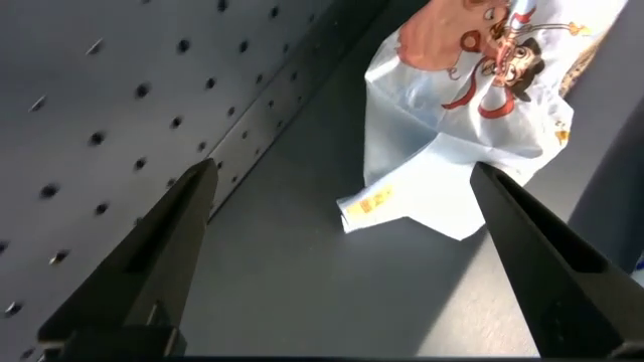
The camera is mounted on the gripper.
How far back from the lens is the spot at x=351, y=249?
approx. 0.204 meters
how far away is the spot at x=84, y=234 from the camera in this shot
approx. 0.137 meters
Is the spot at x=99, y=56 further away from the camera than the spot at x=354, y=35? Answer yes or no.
no
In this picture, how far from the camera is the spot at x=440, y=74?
approx. 0.118 meters
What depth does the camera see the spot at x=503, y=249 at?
approx. 0.101 meters
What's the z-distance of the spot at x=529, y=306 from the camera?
approx. 0.088 meters
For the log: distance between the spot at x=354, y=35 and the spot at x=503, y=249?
approx. 0.196 meters
